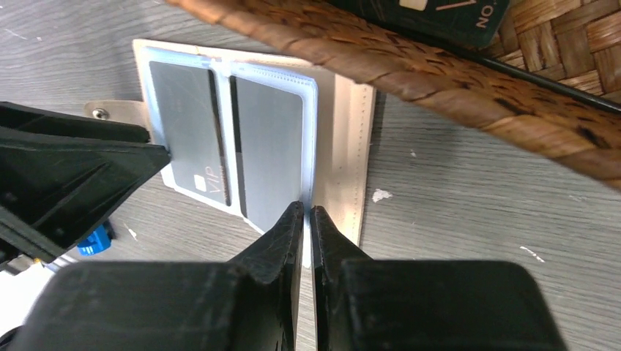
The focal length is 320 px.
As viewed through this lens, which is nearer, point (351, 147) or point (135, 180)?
point (351, 147)

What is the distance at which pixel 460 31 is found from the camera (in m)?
0.09

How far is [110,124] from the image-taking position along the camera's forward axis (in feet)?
0.69

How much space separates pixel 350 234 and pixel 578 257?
3.69 inches

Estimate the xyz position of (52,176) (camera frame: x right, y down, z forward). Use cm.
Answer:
(-13.7, 0.0, 16.5)

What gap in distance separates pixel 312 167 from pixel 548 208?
0.314 feet

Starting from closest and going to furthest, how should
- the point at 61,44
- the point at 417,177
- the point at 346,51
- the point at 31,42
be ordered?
the point at 346,51, the point at 417,177, the point at 61,44, the point at 31,42

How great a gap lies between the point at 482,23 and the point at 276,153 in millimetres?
104

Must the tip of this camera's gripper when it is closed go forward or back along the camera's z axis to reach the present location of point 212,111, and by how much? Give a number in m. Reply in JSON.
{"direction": "forward", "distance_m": 0.028}

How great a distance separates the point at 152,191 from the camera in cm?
26.6

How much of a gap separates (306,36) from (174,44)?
15.5cm

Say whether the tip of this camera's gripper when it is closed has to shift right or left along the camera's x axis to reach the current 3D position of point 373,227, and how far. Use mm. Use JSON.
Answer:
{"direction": "right", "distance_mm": 35}

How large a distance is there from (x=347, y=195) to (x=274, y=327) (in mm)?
101

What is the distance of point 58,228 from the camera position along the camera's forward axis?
0.17 metres

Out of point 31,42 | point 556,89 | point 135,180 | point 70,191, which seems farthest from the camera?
point 31,42

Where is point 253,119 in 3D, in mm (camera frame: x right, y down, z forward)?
(-30, -29, 163)

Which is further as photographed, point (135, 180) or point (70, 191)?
point (135, 180)

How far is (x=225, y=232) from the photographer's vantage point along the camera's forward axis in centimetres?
23.4

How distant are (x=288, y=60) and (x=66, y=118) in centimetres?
14.8

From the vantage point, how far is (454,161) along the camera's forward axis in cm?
12.8

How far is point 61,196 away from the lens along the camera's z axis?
168mm

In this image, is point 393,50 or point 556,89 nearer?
point 393,50

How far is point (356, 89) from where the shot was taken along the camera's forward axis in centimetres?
13.4

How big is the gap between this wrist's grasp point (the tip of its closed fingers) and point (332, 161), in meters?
0.03

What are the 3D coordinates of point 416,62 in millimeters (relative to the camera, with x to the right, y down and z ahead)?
(22, -24, 66)

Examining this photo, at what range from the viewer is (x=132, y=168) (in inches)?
7.65

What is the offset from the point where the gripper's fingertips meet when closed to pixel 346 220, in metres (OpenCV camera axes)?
(0.021, 0.006, 0.014)
